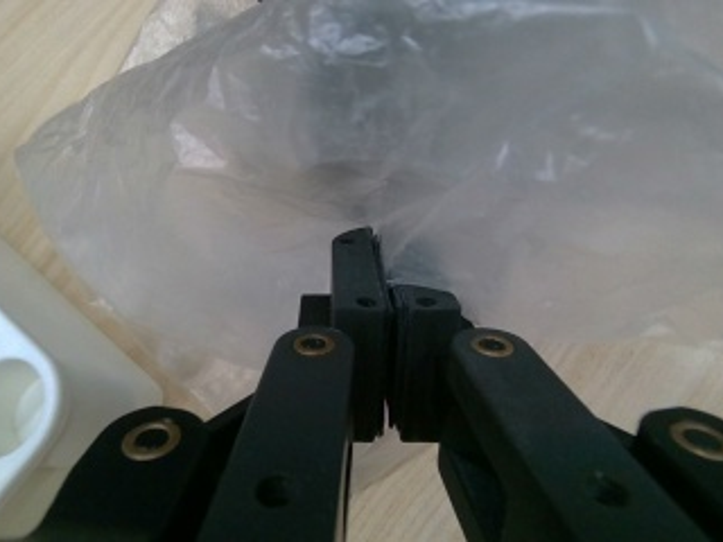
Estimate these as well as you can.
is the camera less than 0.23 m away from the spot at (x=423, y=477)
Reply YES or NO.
YES
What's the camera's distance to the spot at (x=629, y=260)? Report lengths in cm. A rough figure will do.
The camera is 13 cm from the spot at (x=629, y=260).
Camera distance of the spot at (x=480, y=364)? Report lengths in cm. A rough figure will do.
7 cm or so.
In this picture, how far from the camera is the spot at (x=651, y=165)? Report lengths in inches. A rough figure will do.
6 in.
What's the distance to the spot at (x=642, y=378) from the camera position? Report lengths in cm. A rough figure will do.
It's 14 cm away.
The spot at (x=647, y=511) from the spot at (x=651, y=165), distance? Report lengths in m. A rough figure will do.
roughly 0.12 m
